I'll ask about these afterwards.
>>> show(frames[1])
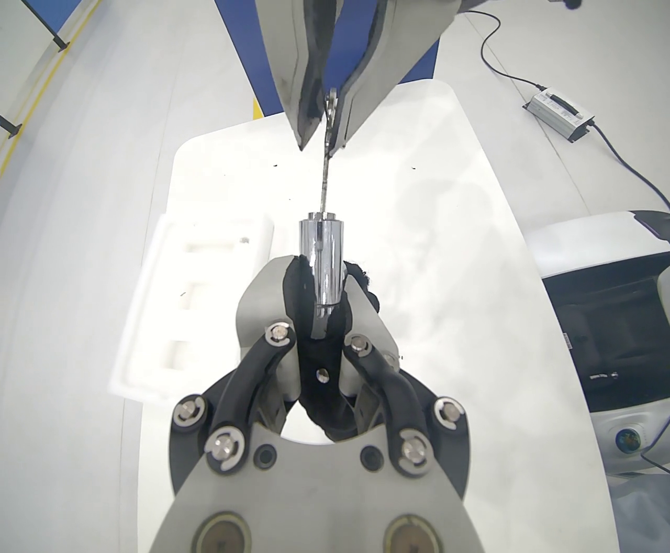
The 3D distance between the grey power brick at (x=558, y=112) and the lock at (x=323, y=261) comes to 160.8 cm.
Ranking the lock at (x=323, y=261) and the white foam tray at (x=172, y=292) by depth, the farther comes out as the white foam tray.
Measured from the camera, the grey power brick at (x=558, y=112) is 103.3 cm away.
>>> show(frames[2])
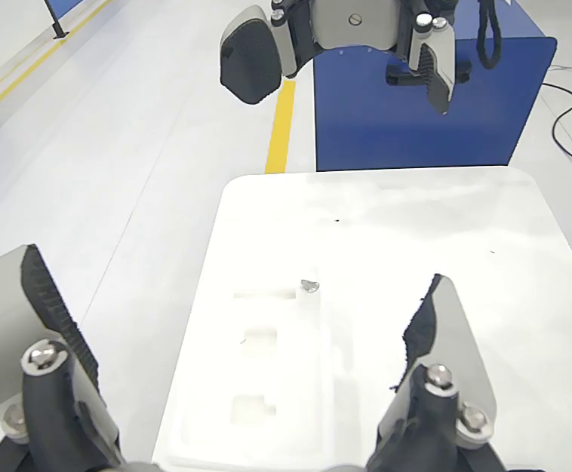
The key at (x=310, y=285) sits 54.8 cm from the camera.
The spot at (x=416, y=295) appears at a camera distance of 56.7 cm.
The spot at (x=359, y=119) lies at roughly 76.7 cm from the camera.
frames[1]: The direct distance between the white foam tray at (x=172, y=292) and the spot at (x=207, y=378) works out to 15.2 cm.
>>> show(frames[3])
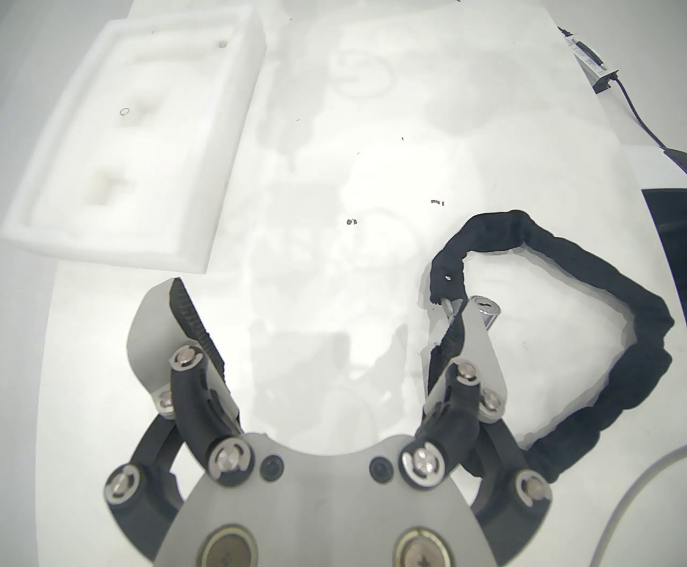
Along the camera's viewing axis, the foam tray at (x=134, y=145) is 23.9 cm out.
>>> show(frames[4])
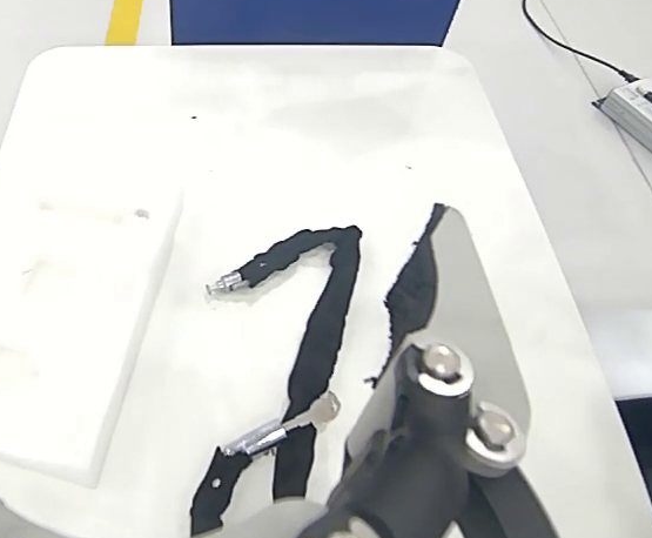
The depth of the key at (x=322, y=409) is 48.7 cm.
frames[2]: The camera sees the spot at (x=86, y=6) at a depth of 424.3 cm.
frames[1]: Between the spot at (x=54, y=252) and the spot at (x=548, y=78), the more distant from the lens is the spot at (x=54, y=252).
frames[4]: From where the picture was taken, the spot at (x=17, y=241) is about 50.2 cm away.
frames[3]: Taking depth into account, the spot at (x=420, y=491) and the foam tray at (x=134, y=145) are 33.5 cm apart.
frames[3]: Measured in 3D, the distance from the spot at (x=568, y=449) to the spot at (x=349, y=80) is 38.9 cm.
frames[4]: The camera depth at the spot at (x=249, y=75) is 72.8 cm.
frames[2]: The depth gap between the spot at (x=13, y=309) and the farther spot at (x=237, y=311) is 45.2 cm.
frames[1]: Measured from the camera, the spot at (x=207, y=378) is 33.2 cm away.
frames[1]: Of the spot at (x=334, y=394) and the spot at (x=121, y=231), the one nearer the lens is the spot at (x=334, y=394).
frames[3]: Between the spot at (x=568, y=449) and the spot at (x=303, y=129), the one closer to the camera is the spot at (x=568, y=449).
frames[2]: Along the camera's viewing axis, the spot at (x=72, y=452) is 6.2 cm out.
